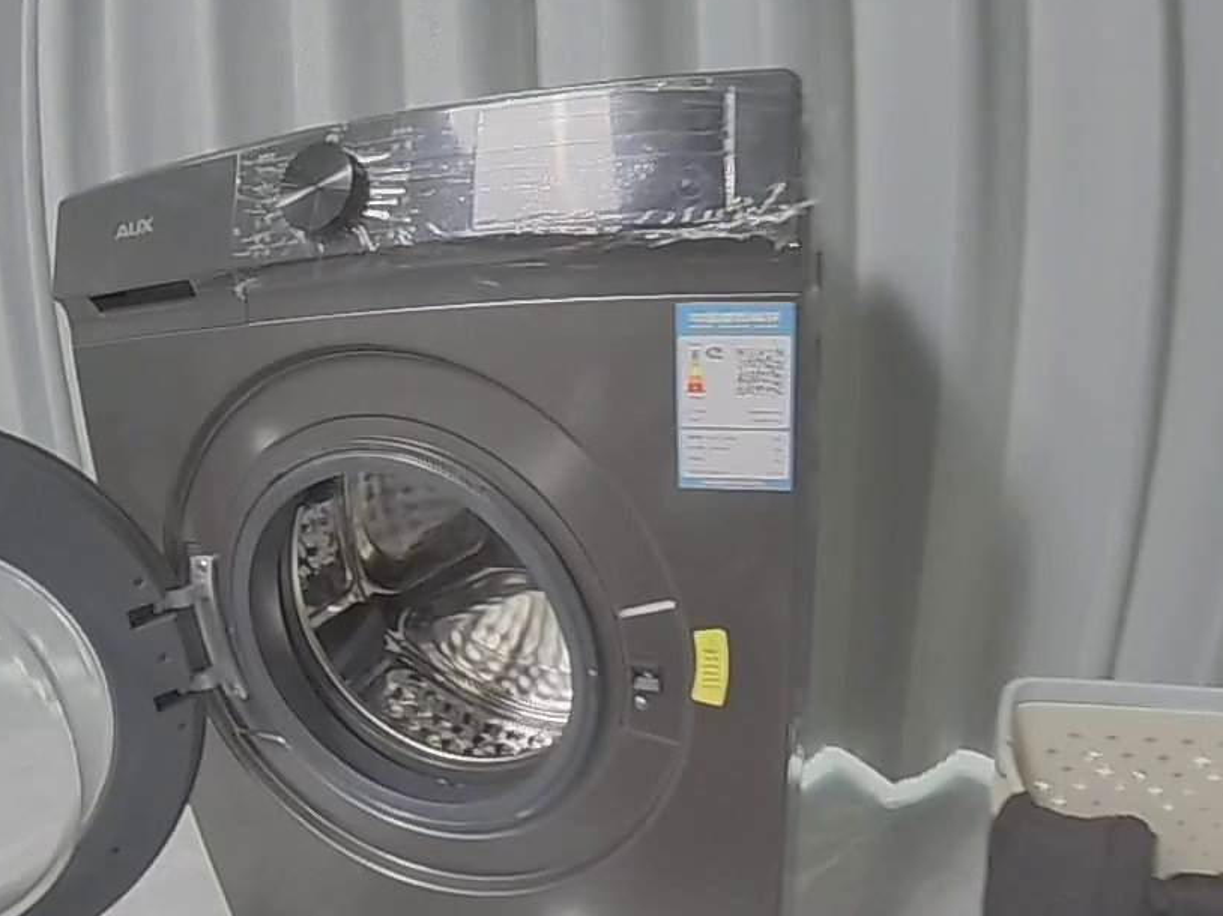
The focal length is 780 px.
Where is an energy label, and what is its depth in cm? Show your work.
Location: (732, 379)
Opposite edges: (733, 302), (733, 488)
Apparent span = 488 - 302 = 186 px
Actual span ≈ 10.9 cm
Depth = focal length · actual span / apparent span = 780 · 10.9 / 186 = 45.7 cm
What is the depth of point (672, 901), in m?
0.59
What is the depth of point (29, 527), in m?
0.48
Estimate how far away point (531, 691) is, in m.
0.79
